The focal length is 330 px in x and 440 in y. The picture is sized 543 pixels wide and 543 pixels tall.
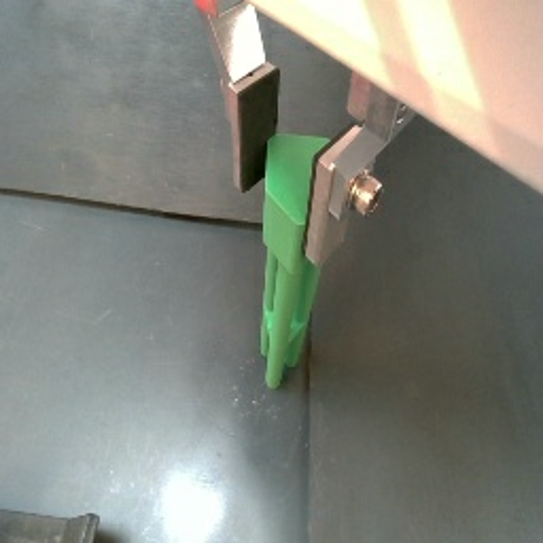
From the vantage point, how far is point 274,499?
0.708ft

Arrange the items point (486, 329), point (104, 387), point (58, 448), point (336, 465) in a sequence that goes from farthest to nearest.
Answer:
point (104, 387) → point (58, 448) → point (336, 465) → point (486, 329)

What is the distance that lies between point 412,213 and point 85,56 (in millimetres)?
311

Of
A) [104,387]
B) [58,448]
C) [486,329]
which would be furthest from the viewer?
[104,387]

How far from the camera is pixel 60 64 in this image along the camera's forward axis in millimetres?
316

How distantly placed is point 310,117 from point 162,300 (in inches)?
7.18

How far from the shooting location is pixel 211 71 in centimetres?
30.5

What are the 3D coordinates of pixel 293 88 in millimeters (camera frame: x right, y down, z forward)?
(26, -127, 301)

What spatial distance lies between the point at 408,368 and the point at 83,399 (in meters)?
0.23

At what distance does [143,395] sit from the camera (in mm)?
248

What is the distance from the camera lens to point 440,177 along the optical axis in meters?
0.23

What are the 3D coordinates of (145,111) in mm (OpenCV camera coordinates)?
(-114, -116, 315)

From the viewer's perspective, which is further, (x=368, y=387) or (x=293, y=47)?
(x=293, y=47)

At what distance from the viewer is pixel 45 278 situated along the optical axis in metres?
0.30

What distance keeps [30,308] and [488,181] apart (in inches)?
13.94

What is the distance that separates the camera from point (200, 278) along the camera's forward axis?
0.980 ft

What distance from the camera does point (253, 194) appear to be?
320mm

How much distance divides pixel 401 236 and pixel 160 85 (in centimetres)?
23.8

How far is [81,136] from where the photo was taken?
32.4 centimetres

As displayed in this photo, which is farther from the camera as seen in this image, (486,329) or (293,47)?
(293,47)

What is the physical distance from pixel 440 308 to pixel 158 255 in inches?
9.26

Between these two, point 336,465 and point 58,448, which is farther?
point 58,448

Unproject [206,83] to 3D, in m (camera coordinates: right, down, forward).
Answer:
(-0.054, -0.132, 0.307)
